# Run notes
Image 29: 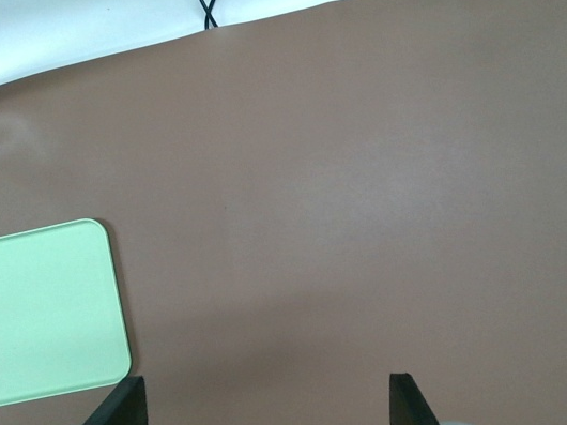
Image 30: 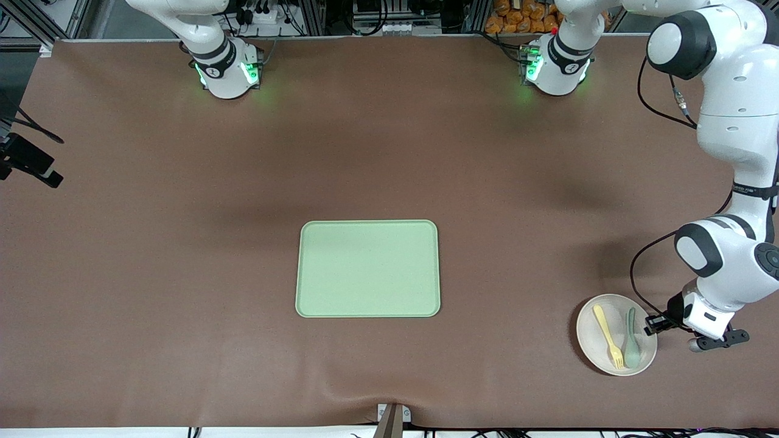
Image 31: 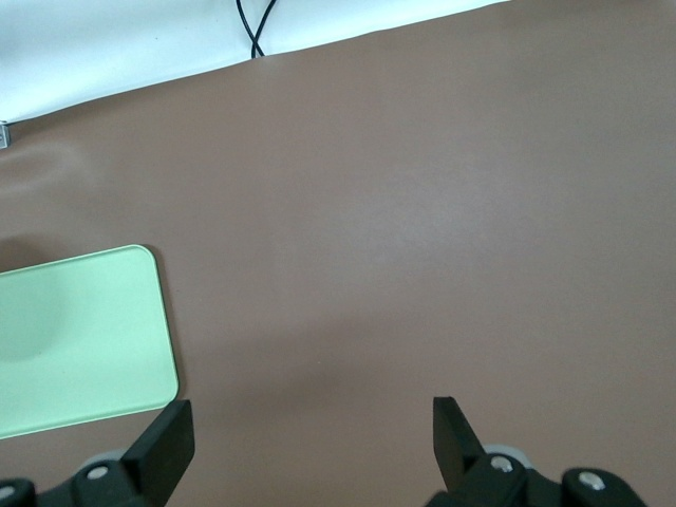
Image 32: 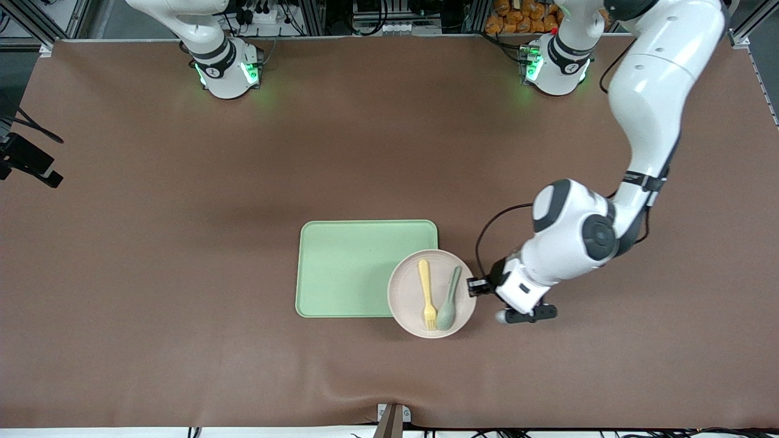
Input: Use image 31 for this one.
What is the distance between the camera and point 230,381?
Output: 65.4 centimetres
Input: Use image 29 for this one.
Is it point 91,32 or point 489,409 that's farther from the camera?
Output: point 91,32
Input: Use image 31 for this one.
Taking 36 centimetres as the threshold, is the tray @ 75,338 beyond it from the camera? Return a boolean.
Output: true
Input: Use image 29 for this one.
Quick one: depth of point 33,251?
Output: 67.7 centimetres
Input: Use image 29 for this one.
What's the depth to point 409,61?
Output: 64.1 centimetres
